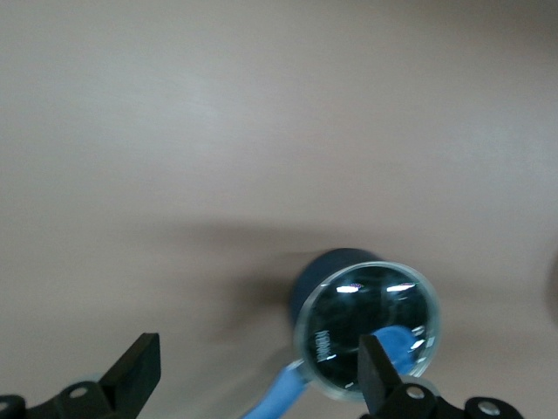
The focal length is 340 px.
Q1. I'd like the distance from the camera to the point at (357, 45). (in centimeters) Digits only.
A1. 42.4

Q2. From the camera's point of view, which is nearer: the point at (245, 16) or the point at (491, 262)?
A2. point at (245, 16)

Q3. Distance of the point at (267, 243) from the lens (centimeters)? Digits only.
A3. 44.9

Q4. Check whether the distance from the camera to the point at (412, 238) exceeds 74 centimetres.
A4. no

Q5. what depth is the point at (316, 171) at
(in centimeters) Digits only.
A5. 44.3

